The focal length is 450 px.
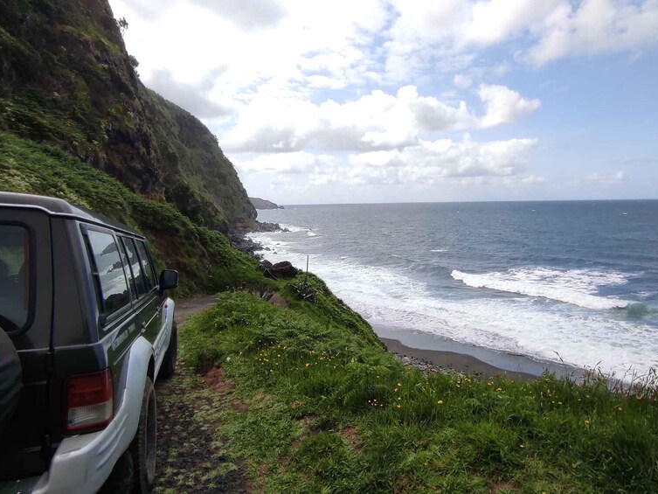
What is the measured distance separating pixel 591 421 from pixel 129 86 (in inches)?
1041

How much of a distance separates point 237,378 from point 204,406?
0.76 meters

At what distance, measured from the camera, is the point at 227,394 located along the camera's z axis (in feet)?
19.0

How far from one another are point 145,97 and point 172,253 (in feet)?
74.6

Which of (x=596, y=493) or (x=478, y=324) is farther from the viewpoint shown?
(x=478, y=324)

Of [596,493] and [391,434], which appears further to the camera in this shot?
[391,434]

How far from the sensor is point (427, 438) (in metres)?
3.91

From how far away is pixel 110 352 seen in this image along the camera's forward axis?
2718 millimetres

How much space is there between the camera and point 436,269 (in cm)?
3939

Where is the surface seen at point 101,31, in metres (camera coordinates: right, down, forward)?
(-11.82, -11.31, 24.72)

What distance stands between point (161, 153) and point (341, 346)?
29594mm

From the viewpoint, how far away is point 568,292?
28.4 metres

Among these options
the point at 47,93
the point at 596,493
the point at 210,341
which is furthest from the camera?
the point at 47,93

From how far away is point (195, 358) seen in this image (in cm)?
709

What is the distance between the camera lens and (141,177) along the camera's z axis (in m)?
22.8

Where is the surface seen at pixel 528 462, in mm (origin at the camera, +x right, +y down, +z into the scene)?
(1586, 1709, 3465)

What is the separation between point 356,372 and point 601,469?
2944mm

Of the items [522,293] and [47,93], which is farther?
[522,293]

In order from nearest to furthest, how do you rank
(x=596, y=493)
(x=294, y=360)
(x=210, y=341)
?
(x=596, y=493) → (x=294, y=360) → (x=210, y=341)

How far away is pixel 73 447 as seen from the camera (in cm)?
242

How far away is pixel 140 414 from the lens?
11.0ft

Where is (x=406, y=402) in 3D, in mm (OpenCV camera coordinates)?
(785, 1556, 4461)

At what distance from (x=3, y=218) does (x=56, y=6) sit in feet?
81.7
